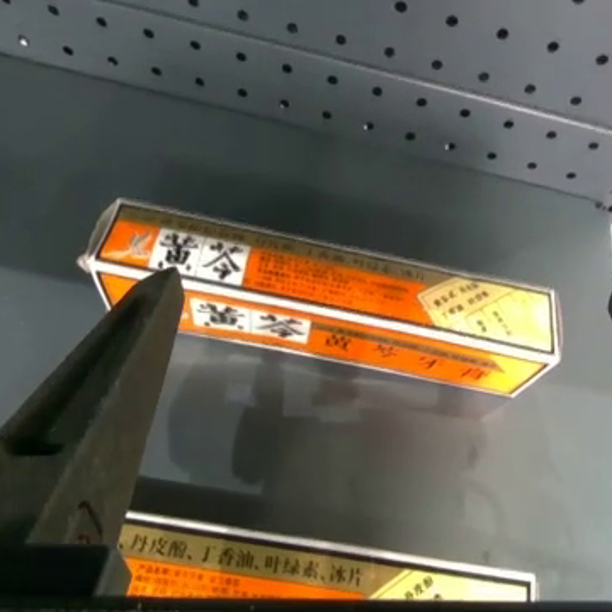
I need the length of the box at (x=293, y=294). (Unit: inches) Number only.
7.6
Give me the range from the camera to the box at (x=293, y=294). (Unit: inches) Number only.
8.7
